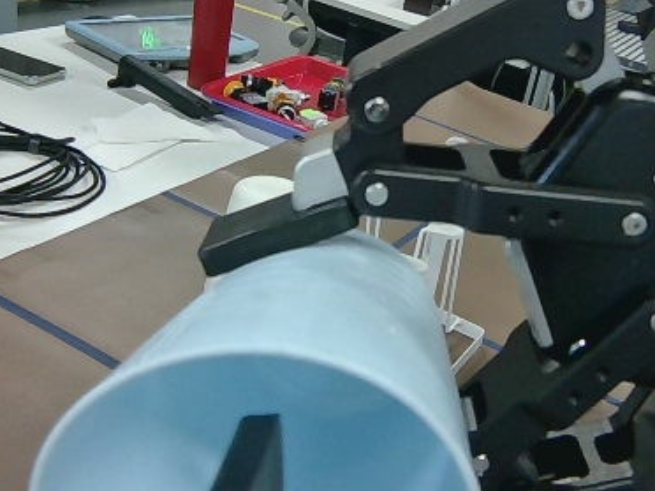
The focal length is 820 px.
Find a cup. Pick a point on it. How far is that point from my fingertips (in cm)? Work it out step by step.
Where the fingertips would meet: at (471, 449), depth ≈ 16.0 cm
Cup: at (319, 337), depth ≈ 13.8 cm
Ahead = object depth − fingertip depth = 13.8 − 16.0 = -2.2 cm
Right of the fingertips ≈ -2.7 cm
Down from the fingertips ≈ -2.7 cm
Total distance = √(ahead² + right² + down²) = √((-2.2)² + (-2.7)² + (-2.7)²) = 4.4 cm
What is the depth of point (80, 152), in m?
1.066
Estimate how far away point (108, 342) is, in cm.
63.7
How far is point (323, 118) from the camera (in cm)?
127.5
